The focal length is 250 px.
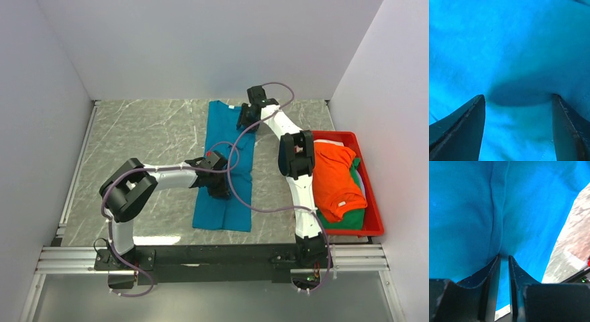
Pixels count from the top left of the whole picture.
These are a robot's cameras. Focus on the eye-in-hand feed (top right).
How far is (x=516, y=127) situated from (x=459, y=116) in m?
0.061

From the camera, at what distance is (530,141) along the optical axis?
164mm

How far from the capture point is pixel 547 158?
16.6 centimetres

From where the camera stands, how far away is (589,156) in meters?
0.062

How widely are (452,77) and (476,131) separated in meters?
0.051

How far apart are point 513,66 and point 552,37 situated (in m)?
0.029

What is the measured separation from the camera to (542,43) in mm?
135

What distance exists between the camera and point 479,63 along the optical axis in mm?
155

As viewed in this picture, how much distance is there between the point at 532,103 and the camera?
0.500 ft

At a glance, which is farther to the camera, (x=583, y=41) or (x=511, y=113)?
(x=511, y=113)

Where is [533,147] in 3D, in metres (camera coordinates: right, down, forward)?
(0.016, 0.044, 0.165)

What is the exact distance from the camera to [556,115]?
0.123 m

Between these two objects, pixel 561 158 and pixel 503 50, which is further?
pixel 503 50

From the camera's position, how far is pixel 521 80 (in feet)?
0.483

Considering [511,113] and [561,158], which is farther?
[511,113]

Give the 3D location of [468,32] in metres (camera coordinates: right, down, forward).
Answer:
(-0.024, -0.029, 0.150)

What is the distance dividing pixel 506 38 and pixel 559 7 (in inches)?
1.38

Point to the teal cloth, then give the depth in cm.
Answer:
(445, 2), 14.8 cm
